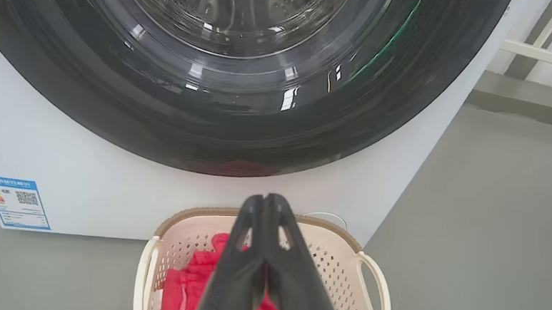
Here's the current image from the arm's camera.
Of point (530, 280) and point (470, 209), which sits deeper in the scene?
point (470, 209)
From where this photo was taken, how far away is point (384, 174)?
about 52.6 cm
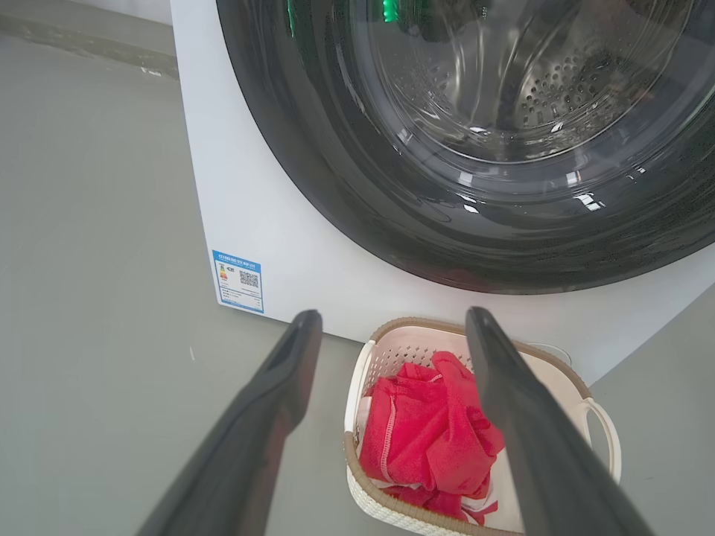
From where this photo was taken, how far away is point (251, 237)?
about 50.0 cm
